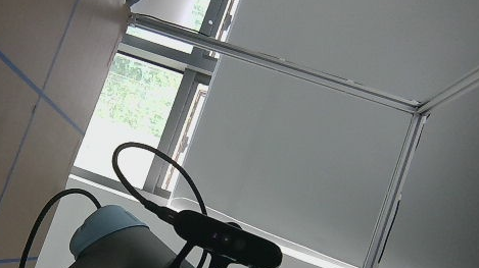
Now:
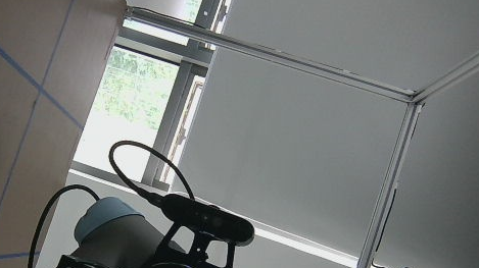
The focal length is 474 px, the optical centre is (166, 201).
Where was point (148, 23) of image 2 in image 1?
[152, 31]
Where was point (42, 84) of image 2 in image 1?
[43, 88]
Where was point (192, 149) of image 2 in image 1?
[195, 157]
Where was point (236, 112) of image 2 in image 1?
[239, 121]
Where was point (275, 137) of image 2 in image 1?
[278, 146]
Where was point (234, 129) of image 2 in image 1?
[237, 138]
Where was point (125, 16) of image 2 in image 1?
[128, 23]
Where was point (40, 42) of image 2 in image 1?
[41, 46]
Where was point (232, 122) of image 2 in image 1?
[235, 131]
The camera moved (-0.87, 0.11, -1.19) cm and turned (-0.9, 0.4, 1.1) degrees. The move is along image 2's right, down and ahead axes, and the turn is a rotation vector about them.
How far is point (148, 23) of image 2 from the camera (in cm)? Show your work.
Match in image 1: (152, 31)
Lens distortion: small
Corrected for the turn = (152, 31) rotated by (0.9, -0.4, -1.1) degrees = (145, 23)
Parallax in x = 145 - 148 = -3 px, too small to triangulate
Depth ~ 144.9 cm
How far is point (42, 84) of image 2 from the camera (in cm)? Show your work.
Match in image 1: (43, 88)
Lens distortion: small
Corrected for the turn = (43, 88) rotated by (0.9, -0.4, -1.1) degrees = (37, 82)
Parallax in x = 37 - 42 = -5 px, too small to triangulate
Depth ~ 106.3 cm
